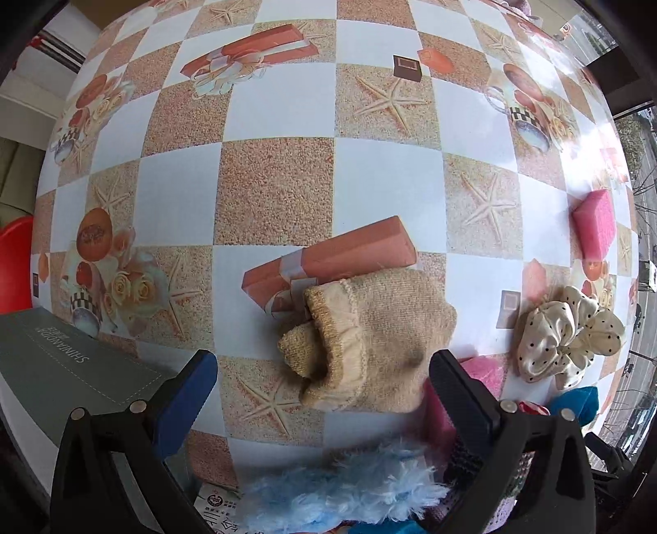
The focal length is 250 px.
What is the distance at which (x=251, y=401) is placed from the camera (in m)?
0.14

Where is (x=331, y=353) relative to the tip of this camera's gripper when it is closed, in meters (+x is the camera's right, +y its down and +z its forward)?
(0.005, -0.003, -0.022)

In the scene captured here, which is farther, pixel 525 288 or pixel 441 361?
pixel 525 288

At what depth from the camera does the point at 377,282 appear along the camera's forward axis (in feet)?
0.39

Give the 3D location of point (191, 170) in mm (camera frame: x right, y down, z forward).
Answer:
(-79, -66, 127)

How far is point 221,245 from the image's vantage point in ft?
0.43

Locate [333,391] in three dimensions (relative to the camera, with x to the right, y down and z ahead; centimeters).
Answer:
(0.5, 5.1, 11.0)

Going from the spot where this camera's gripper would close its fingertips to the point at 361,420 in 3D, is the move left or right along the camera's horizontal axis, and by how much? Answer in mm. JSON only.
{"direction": "right", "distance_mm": 24}

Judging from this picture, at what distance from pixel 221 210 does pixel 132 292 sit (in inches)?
3.34

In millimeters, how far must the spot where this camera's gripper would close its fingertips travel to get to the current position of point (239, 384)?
57

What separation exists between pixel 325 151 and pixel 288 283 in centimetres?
7.5

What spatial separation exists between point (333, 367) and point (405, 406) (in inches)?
2.03

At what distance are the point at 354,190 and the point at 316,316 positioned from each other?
69 mm

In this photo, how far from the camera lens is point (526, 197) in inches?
4.97

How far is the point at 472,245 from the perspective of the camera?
13.0 centimetres

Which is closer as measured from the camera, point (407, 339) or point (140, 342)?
point (407, 339)

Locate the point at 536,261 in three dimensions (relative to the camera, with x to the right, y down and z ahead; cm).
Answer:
(15.1, -1.3, 13.0)

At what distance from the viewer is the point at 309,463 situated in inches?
5.57

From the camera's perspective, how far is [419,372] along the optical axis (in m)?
0.12

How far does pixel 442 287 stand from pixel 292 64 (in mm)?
170

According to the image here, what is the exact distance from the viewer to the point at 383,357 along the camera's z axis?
11.6cm

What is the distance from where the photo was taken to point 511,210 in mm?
127

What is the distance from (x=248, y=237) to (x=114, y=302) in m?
0.11

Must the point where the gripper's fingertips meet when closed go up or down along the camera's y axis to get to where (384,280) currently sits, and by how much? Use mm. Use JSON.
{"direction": "up", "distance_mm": 35}
